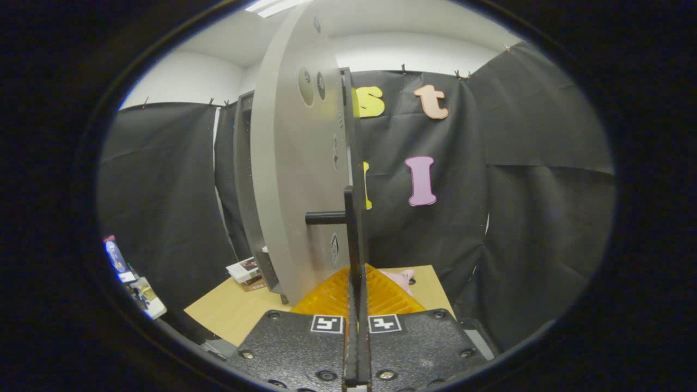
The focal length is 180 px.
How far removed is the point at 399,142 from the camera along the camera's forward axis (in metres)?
0.925

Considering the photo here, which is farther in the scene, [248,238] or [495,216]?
[495,216]

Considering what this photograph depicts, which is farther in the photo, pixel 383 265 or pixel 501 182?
pixel 383 265

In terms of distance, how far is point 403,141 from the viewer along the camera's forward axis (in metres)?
0.921

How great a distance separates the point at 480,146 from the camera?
33.18 inches

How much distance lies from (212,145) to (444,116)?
159.3 cm

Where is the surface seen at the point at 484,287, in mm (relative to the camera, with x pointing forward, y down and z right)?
(864, 679, 919)

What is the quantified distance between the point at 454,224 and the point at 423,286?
0.474 meters

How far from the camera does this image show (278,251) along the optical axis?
101mm

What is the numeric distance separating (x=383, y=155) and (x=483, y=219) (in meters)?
0.788

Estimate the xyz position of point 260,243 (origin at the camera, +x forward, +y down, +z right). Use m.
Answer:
(0.569, 0.165, -0.337)

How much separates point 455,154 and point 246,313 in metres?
1.435

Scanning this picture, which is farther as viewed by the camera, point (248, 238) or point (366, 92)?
point (366, 92)

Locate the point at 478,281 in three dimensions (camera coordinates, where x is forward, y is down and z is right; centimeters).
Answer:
(94.2, 65.1, 90.6)

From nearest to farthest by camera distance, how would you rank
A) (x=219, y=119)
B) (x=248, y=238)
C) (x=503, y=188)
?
(x=248, y=238), (x=503, y=188), (x=219, y=119)

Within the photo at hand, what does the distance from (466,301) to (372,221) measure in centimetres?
110.8

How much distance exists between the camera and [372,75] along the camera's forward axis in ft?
2.805

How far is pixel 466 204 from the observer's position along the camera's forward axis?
3.064 feet

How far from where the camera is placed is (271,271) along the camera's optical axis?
1.989ft

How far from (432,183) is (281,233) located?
3.229ft

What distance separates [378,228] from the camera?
40.96 inches

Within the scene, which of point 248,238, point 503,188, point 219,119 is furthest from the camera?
point 219,119

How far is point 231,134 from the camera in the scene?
99.4 cm
